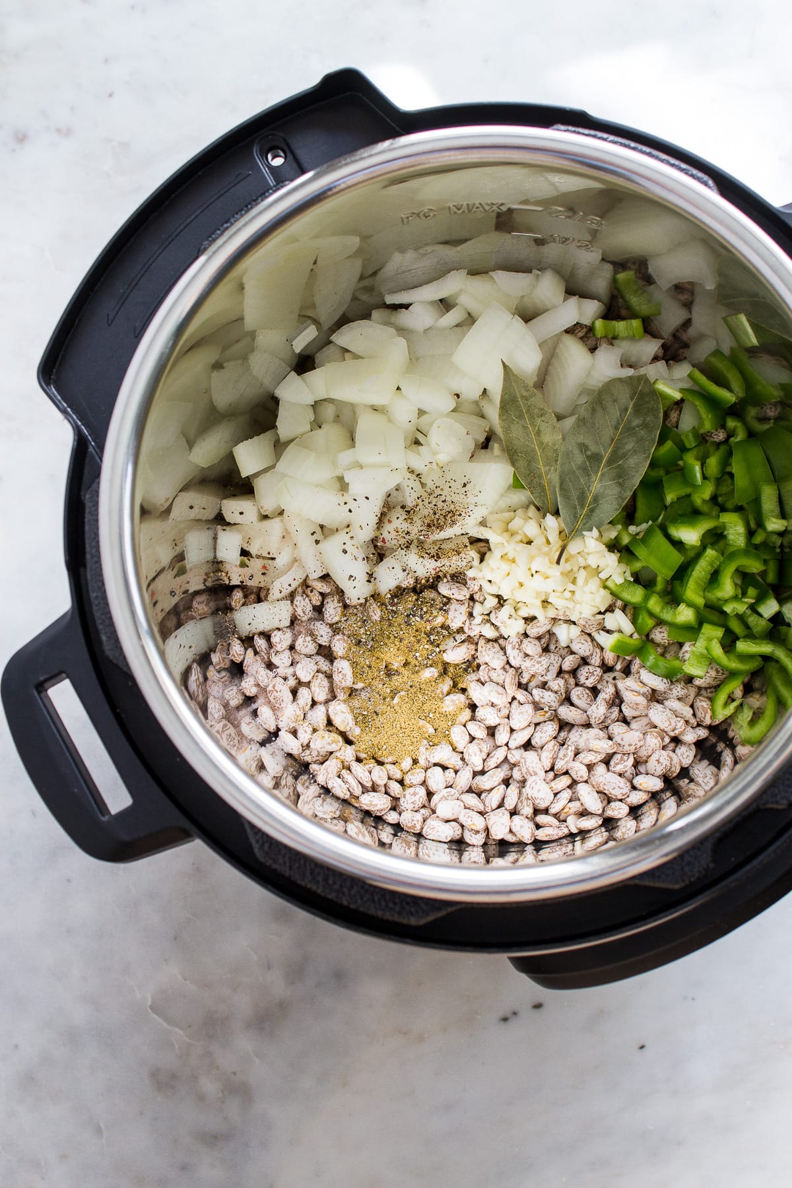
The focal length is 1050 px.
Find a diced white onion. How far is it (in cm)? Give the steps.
Location: (429, 289)
Edges: (386, 303), (464, 277)
Size in the image = √((464 - 386)² + (303 - 277)²) = 82 px
True size ≈ 3.0 cm
Distance = focal length · true size / size in the image = 1050 · 3.0 / 82 = 38.4 cm
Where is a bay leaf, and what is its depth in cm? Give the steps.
Location: (607, 451)
Edges: (561, 552), (641, 375)
Size in the image = √((641 - 561)² + (552 - 375)²) = 194 px
True size ≈ 7.0 cm
Distance = focal length · true size / size in the image = 1050 · 7.0 / 194 = 37.9 cm
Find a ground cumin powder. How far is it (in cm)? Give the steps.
Location: (400, 675)
Edges: (398, 761), (402, 592)
Size in the image = √((402 - 398)² + (761 - 592)²) = 169 px
True size ≈ 6.5 cm
Distance = focal length · true size / size in the image = 1050 · 6.5 / 169 = 40.4 cm
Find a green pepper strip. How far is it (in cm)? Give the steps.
Location: (646, 656)
Edges: (612, 639), (680, 672)
Size in the image = √((680 - 612)² + (672 - 639)²) = 76 px
True size ≈ 2.8 cm
Distance = focal length · true size / size in the image = 1050 · 2.8 / 76 = 38.7 cm
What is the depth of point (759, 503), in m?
0.370
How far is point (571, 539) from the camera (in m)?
0.391
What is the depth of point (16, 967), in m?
0.427
